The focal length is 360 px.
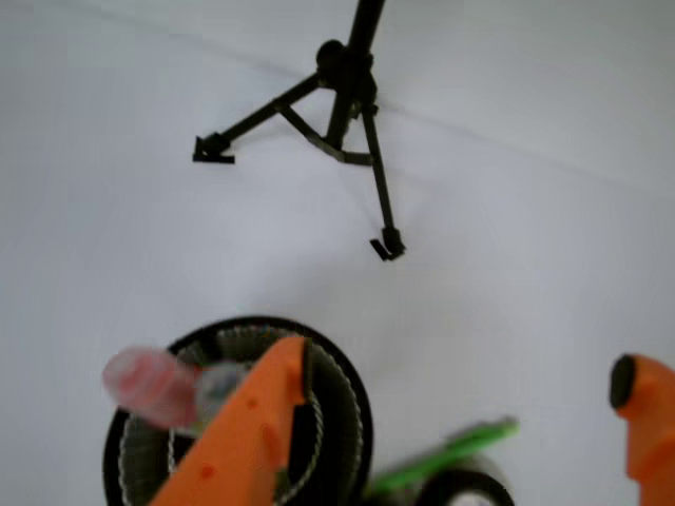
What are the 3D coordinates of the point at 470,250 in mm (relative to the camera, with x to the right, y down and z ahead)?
(105, -8, 310)

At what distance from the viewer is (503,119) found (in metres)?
0.354

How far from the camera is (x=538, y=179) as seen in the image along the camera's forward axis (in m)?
0.364

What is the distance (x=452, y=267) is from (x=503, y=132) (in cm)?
16.6

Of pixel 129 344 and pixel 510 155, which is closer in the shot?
pixel 129 344

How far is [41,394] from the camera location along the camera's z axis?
0.661 feet

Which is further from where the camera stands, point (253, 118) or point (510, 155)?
point (510, 155)

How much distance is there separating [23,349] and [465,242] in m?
0.318

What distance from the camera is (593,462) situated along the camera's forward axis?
25.7cm

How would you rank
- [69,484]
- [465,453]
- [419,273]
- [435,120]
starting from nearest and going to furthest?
1. [69,484]
2. [465,453]
3. [419,273]
4. [435,120]

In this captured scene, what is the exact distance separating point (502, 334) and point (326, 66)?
233 mm

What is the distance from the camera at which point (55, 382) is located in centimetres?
20.6

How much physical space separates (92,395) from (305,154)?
0.754 feet

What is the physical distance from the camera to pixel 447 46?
12.14 inches

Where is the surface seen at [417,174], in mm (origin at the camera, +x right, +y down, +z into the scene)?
(63, -79, 333)

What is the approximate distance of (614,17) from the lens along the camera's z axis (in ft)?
0.879

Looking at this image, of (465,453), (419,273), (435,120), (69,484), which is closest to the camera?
(69,484)

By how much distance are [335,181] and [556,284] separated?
21.2 centimetres

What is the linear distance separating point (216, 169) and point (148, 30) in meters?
0.174

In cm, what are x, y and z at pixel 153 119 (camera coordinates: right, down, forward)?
(-16.1, -11.5, 29.6)

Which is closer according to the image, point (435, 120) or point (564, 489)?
point (564, 489)

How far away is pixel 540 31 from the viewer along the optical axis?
0.287 m

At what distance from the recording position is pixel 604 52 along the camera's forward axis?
0.290m
